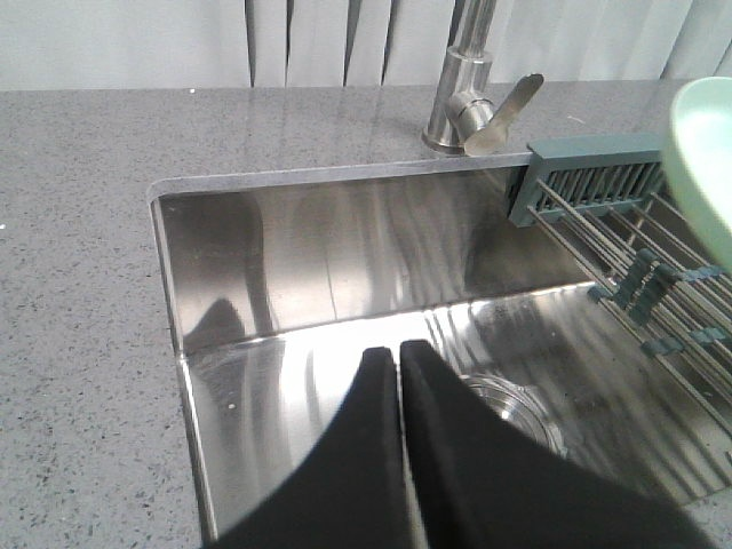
The distance between the camera and pixel column 227, row 496 comes out to 17.6 inches.
The straight-line distance between pixel column 544, row 72 and pixel column 42, row 288 is 28.0 inches.
In terms of distance to the camera, between pixel column 419, row 419 and pixel column 42, row 288 the larger belongs to pixel column 42, row 288.
The actual distance between pixel column 227, row 496 and pixel column 637, row 478 is close to 14.6 inches.
The estimated depth of pixel column 544, row 72 from the camera is 31.8 inches.
The distance between the camera and pixel column 53, row 105 comes out to 20.5 inches.
